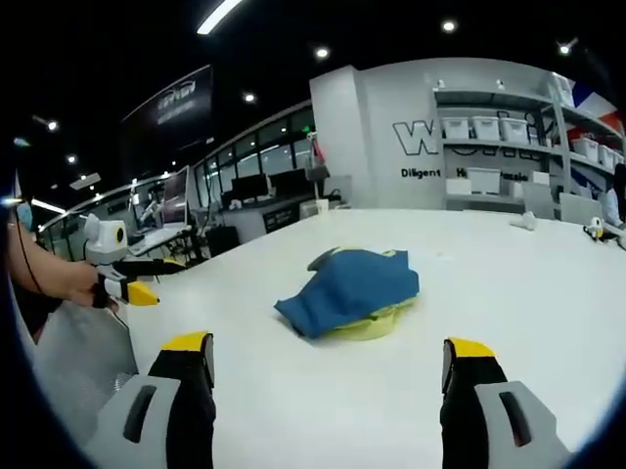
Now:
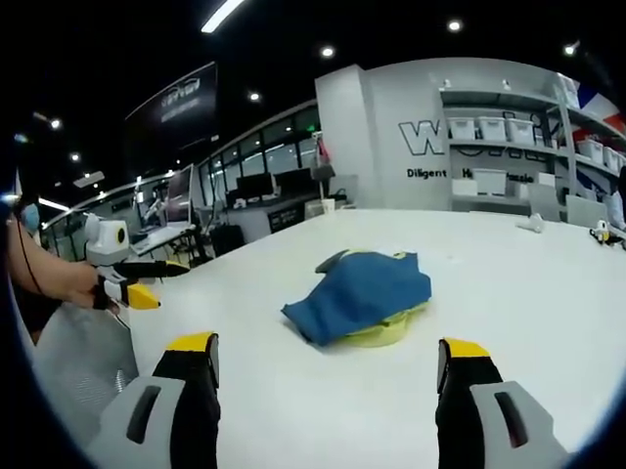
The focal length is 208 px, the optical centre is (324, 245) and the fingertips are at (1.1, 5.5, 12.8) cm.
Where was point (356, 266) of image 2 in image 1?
[346, 263]
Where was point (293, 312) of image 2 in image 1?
[286, 307]
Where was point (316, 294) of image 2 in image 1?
[307, 291]
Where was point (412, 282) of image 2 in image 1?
[400, 278]
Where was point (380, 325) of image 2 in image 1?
[367, 319]
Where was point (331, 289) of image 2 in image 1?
[321, 286]
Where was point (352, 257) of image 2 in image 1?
[341, 254]
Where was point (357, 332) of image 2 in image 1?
[345, 326]
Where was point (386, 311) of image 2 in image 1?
[374, 305]
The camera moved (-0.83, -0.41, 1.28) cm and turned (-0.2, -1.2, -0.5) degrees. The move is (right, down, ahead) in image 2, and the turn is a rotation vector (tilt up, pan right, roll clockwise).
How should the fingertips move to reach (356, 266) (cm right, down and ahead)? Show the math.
In image 1: (346, 263)
Lens distortion: small
With the camera's turn undone = (346, 263) rotated by (0.2, 1.2, 0.5) degrees = (350, 263)
Parallax in x = 350 - 356 = -6 px, too small to triangulate
Estimated depth: about 31.1 cm
Right of the camera = (x - centre x) * depth / focal length = (356 - 324) * 31.1 / 208 = 4.8 cm
Down from the camera = (y - centre y) * depth / focal length = (266 - 245) * 31.1 / 208 = 3.1 cm
From the fingertips = (right, down, depth) - fingertips = (4.8, 3.1, 31.1) - (1.1, 5.5, 12.8) = (3.7, -2.4, 18.3) cm
Between the fingers? no
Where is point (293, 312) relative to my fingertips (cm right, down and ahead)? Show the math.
In image 1: (286, 307)
Lens distortion: small
With the camera's turn undone = (286, 307) rotated by (0.2, 1.2, 0.5) degrees = (290, 306)
Parallax in y = 306 - 312 = -6 px, too small to triangulate
Estimated depth: about 30.3 cm
Right of the camera: about -4.6 cm
Down from the camera: about 10.2 cm
From the fingertips = (right, down, depth) - fingertips = (-4.6, 10.2, 30.3) - (1.1, 5.5, 12.8) = (-5.7, 4.7, 17.5) cm
Between the fingers? no
